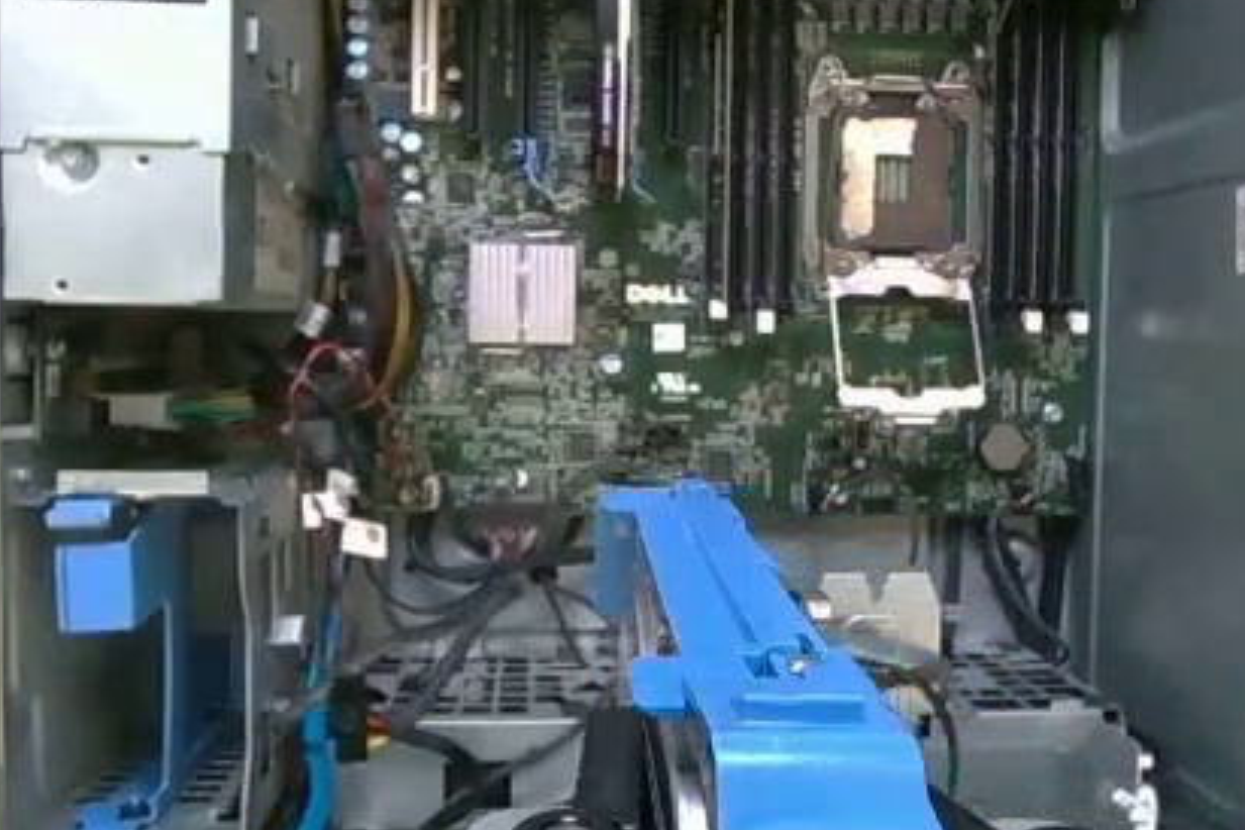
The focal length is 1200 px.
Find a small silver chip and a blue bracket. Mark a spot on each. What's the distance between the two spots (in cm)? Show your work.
Small silver chip: at (522, 304), depth ≈ 49.6 cm
Blue bracket: at (825, 819), depth ≈ 10.3 cm
Difference in the image plane ≈ 9.5 cm
Depth difference = 49.6 - 10.3 = 39.3 cm
Total distance = sqrt(difference in the image plane^2 + depth difference^2) = sqrt(9.5^2 + 39.3^2) = 40.4 cm
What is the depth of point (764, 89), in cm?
50.5
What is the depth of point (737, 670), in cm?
13.5
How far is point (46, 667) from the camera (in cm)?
38.3
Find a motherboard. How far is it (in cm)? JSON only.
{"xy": [737, 219], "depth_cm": 50.6}
